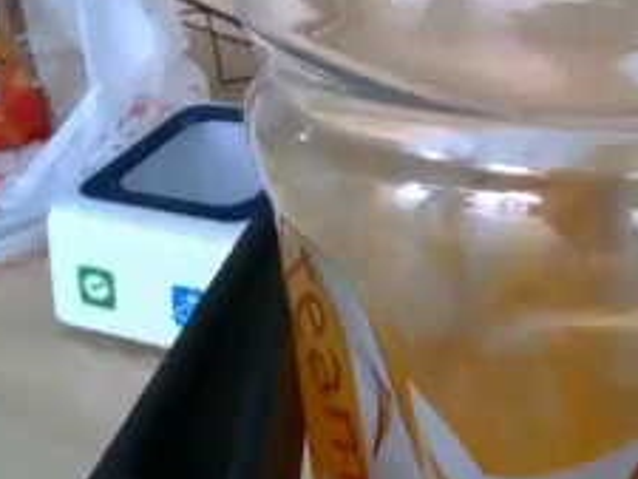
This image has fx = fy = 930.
farthest of point column 46, row 52 and point column 129, row 265: point column 46, row 52
point column 151, row 287 depth value (inches): 15.0
point column 131, row 171–point column 151, row 287 distance (inches): 2.7
measured distance point column 26, row 324 to point column 129, row 265 (inches): 3.2
point column 168, row 205 observed depth (inches): 15.4
point column 26, row 324 depth estimate (inches): 17.2
